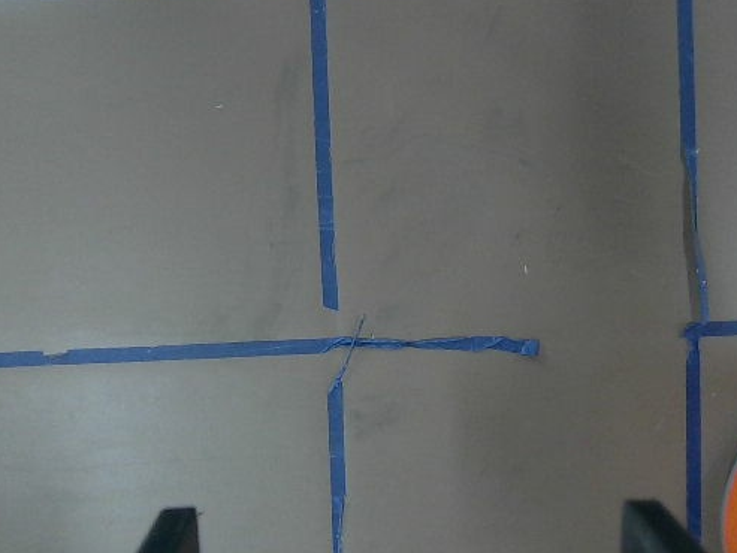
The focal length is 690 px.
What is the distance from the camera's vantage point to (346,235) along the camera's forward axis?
45.1 centimetres

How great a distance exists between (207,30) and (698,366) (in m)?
0.388

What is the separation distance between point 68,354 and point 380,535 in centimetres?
23.7

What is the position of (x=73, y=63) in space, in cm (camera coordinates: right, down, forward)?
(-18.9, -13.7, 44.0)

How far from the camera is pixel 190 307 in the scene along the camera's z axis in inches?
17.73

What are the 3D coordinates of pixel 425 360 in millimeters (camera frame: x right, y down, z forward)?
(37, 55, 457)

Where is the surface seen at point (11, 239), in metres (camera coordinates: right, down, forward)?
(-0.232, -0.024, 0.445)

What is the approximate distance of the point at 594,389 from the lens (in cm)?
46.1

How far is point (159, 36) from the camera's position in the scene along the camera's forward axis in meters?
0.441

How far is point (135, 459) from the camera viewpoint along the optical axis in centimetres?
45.4

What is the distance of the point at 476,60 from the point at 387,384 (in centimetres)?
21.8

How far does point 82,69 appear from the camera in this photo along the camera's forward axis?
1.446 feet

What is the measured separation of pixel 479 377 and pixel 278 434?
137 mm

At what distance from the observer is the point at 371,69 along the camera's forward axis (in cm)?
44.6

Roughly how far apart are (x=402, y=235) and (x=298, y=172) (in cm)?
7.9

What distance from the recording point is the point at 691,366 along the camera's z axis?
462mm

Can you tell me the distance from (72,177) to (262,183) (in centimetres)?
12.3

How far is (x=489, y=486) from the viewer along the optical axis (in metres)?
0.462
